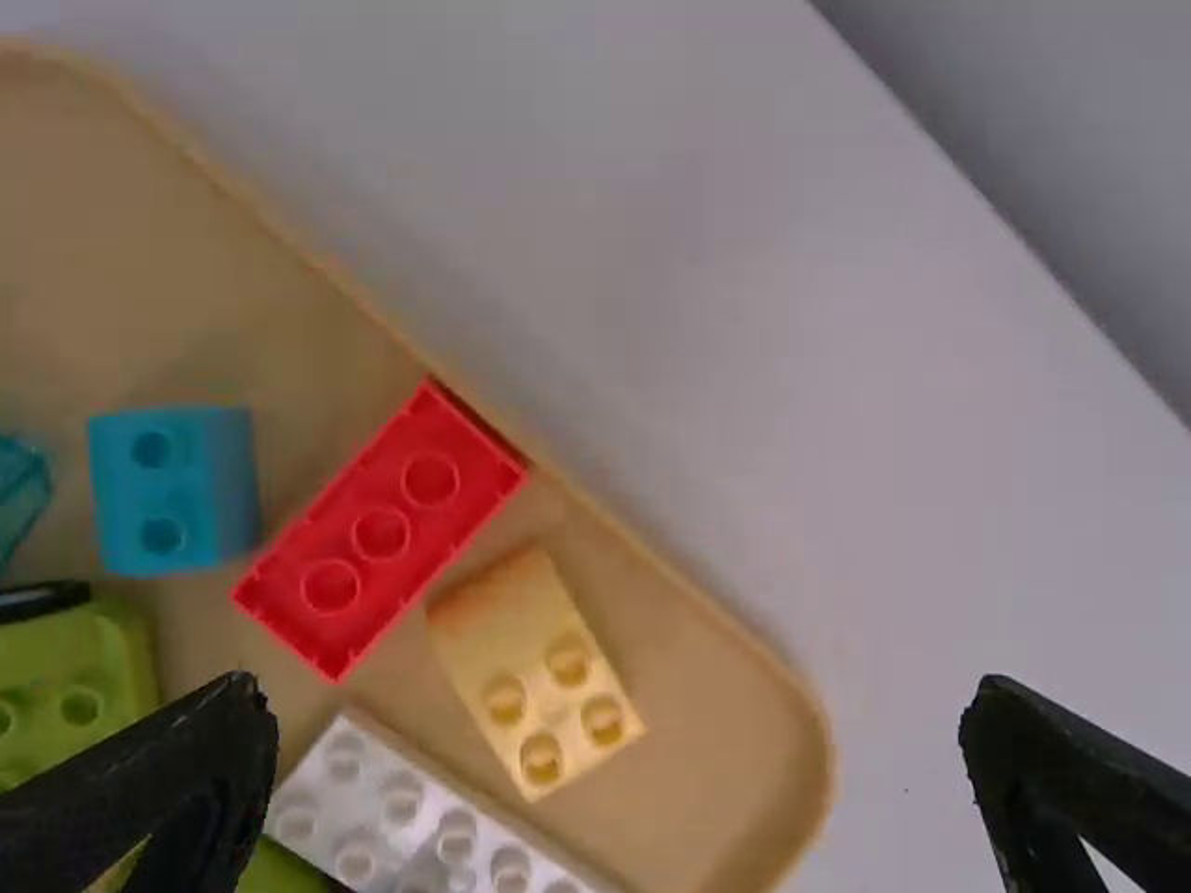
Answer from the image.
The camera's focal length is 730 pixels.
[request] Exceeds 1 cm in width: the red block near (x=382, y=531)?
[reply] yes
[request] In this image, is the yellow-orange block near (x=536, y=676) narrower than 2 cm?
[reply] no
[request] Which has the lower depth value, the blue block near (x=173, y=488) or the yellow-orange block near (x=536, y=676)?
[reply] Looks like the blue block.
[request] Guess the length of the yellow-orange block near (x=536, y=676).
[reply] around 5.3 cm
